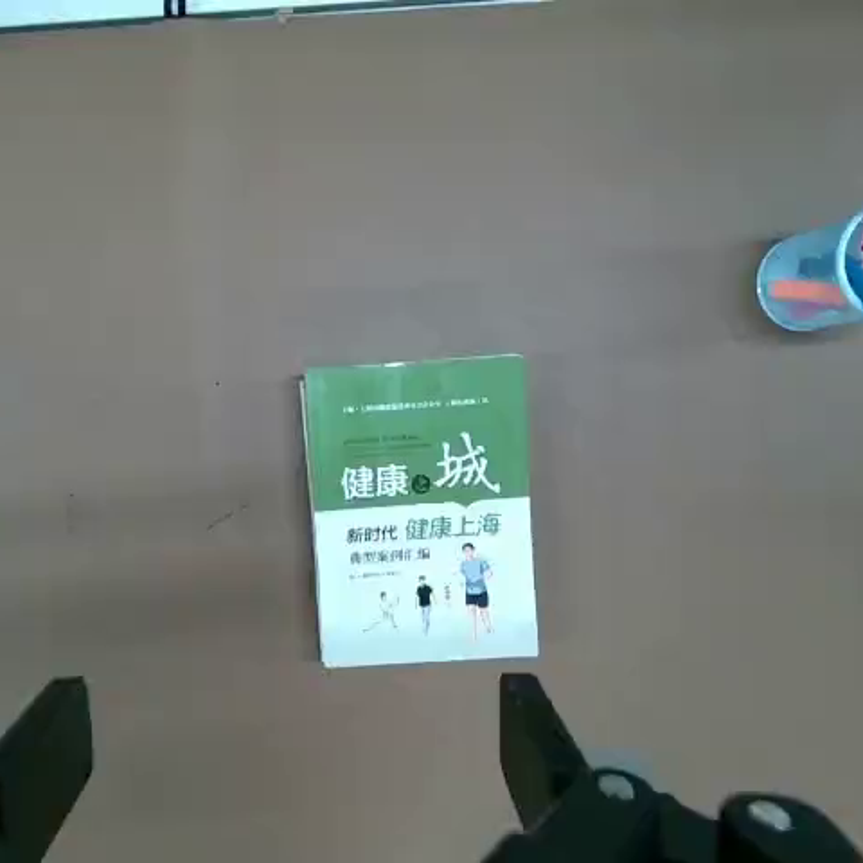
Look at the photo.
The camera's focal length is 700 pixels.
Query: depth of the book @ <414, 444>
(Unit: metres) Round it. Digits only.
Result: 0.55
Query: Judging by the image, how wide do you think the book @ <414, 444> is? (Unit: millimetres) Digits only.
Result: 172
